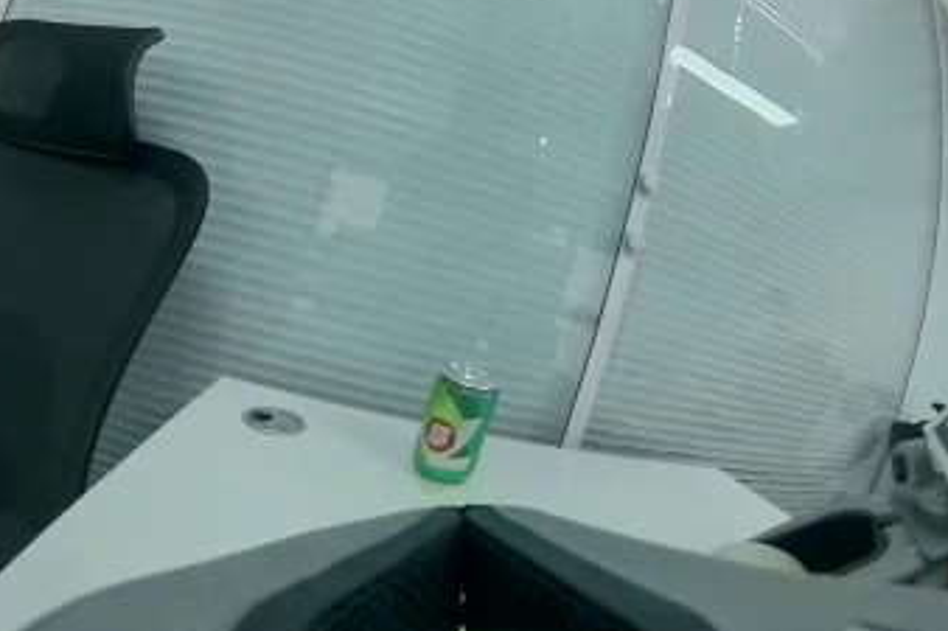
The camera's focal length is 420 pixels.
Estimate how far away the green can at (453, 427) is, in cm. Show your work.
Real size ~ 11.3 cm
Edges: (438, 479), (472, 369)
Apparent size = sqrt((472 - 438)**2 + (479 - 369)**2) = 115 px
Depth = focal length * real size / apparent size = 420 * 11.3 / 115 = 41.3 cm
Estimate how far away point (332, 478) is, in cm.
35.2
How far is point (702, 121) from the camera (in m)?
0.635
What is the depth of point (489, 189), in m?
0.587
